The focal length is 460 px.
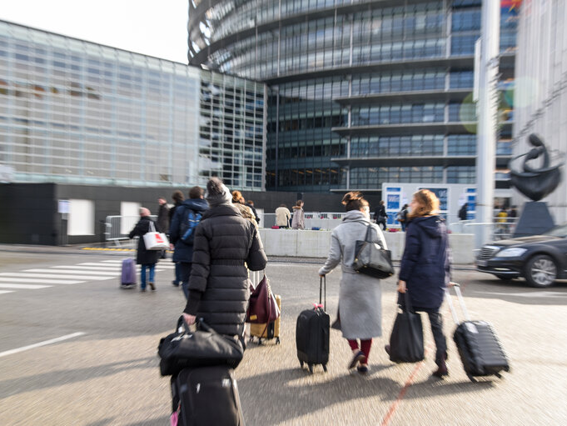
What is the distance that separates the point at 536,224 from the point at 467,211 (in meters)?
10.7

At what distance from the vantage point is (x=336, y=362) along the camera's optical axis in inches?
197

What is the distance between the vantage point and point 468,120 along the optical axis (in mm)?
47118

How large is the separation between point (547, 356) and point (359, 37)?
161 feet

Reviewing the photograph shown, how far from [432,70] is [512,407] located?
49.0 metres

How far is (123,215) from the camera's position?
2290cm

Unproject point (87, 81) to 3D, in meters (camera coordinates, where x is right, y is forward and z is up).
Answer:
(-14.52, 33.40, 9.76)

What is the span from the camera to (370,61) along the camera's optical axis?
48922 millimetres

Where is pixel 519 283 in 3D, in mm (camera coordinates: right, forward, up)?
(5774, 11331, -1716)

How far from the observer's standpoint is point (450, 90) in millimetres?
46470

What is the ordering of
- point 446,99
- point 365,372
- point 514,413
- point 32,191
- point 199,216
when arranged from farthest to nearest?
point 446,99
point 32,191
point 199,216
point 365,372
point 514,413

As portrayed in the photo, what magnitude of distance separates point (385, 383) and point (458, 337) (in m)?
0.85

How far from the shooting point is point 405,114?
49213mm

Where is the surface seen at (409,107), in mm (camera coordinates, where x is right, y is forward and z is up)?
(13471, 49255, 11348)

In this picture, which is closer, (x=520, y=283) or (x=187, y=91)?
(x=520, y=283)

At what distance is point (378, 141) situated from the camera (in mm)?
50549

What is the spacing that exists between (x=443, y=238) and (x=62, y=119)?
3342 cm

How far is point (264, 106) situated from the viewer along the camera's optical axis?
51366 millimetres

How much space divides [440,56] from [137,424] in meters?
49.9

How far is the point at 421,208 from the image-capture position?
4.68m

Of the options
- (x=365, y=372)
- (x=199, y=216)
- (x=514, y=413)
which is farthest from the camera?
(x=199, y=216)

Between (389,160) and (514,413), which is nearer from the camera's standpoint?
(514,413)

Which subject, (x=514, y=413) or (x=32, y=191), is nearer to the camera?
(x=514, y=413)
